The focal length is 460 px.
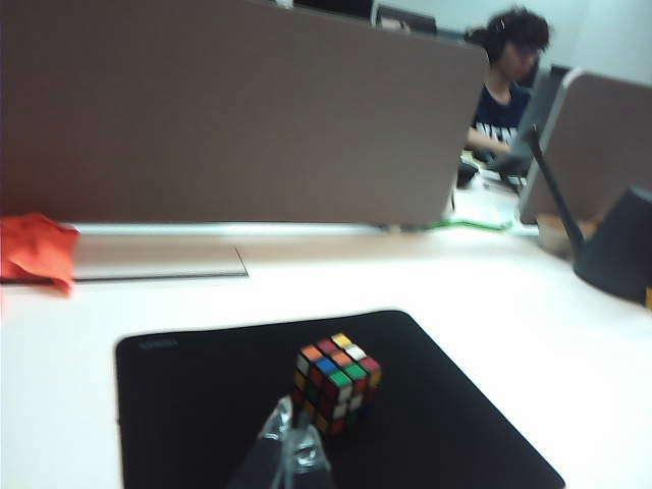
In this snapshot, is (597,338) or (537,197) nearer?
(597,338)

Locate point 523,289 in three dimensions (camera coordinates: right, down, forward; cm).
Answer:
(31.5, 7.4, 77.5)

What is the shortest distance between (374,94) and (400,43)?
0.082 metres

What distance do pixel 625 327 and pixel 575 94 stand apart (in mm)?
455

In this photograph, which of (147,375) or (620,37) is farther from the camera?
(620,37)

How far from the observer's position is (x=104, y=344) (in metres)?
0.474

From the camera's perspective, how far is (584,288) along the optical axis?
827 millimetres

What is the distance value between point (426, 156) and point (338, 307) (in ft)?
1.152

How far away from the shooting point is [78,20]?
0.540 meters

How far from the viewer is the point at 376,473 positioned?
1.281 feet

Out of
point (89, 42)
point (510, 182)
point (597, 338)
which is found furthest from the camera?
point (510, 182)

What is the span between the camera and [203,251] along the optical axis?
0.688 metres

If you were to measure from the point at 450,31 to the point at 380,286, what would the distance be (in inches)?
168.73

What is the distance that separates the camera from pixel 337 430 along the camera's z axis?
1.378 ft

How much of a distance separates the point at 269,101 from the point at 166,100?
5.51 inches

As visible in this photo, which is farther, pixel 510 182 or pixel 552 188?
pixel 510 182

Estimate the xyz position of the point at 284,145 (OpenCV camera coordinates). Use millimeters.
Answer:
(-77, -155, 710)

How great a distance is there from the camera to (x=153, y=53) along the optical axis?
0.585 m

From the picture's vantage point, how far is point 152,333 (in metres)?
0.498

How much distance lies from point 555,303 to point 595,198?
409mm

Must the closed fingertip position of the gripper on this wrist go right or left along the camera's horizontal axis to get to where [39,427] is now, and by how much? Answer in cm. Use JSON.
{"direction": "left", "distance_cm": 23.0}

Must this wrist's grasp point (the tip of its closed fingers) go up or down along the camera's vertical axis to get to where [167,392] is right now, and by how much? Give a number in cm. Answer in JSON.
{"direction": "down", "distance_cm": 9.8}

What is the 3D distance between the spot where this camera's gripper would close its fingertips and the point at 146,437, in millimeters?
342

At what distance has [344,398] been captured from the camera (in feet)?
1.326

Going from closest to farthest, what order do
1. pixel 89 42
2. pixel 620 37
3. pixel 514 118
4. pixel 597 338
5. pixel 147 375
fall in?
pixel 147 375, pixel 89 42, pixel 597 338, pixel 514 118, pixel 620 37

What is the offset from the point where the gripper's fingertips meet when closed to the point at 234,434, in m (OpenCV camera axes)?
(-0.077, 0.125, 0.305)

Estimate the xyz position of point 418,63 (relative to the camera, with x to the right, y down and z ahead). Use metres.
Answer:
(0.131, -0.286, 0.729)
